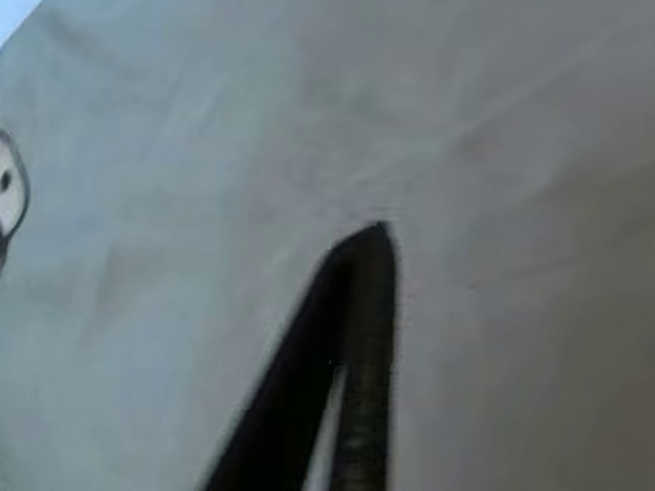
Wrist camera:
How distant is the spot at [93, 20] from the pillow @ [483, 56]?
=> Estimated: 0.109 meters.
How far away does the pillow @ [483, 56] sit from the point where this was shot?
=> I'd estimate 0.185 meters.
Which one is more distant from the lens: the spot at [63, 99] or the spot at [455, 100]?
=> the spot at [63, 99]
